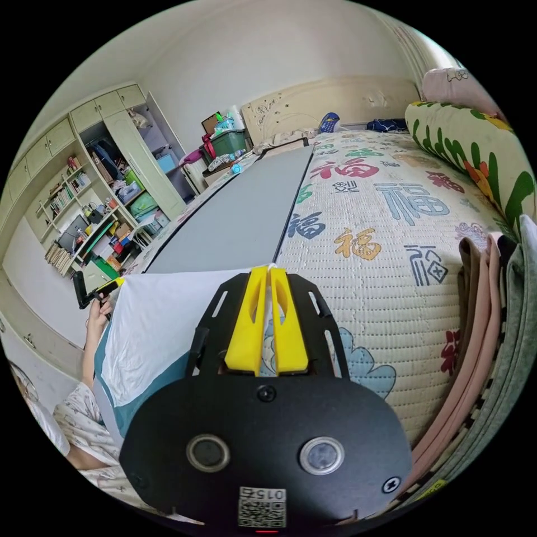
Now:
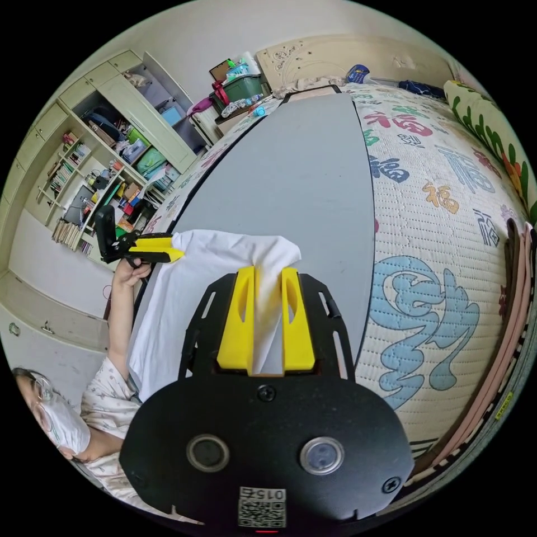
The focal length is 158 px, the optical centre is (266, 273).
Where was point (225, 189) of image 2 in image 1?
[178, 251]
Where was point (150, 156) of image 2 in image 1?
[143, 200]
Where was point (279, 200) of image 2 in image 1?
[205, 266]
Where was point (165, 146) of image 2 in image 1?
[158, 193]
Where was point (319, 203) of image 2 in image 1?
[228, 269]
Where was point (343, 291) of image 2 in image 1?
hidden
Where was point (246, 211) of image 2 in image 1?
[183, 274]
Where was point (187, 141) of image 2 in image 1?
[178, 189]
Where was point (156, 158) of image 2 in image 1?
[148, 203]
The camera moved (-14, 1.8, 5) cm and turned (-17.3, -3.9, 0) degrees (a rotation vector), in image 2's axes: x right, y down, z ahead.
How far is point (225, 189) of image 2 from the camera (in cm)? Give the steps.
Match in image 1: (178, 251)
Lens distortion: too large to triangulate
Depth by eye: about 39.2 cm
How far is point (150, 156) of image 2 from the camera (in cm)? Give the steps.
Match in image 1: (143, 200)
Lens distortion: too large to triangulate
Depth by eye: about 168.4 cm
